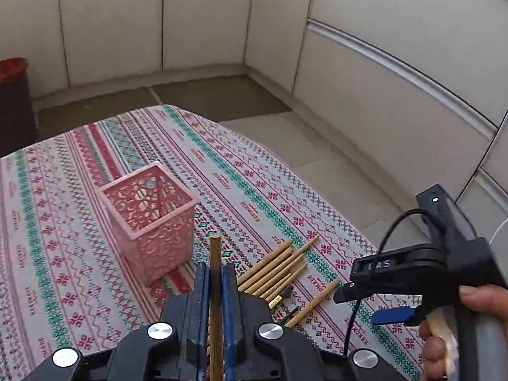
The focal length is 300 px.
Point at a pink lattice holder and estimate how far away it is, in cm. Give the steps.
Location: (150, 208)
Opposite edges: (134, 172), (178, 265)
Apparent size = √((178 - 134)² + (265 - 172)²) = 103 px
Actual size ≈ 11.4 cm
Depth = focal length × actual size / apparent size = 300 × 11.4 / 103 = 33.2 cm
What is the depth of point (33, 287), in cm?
30.3
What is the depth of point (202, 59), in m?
1.253
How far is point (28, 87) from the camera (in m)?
0.823
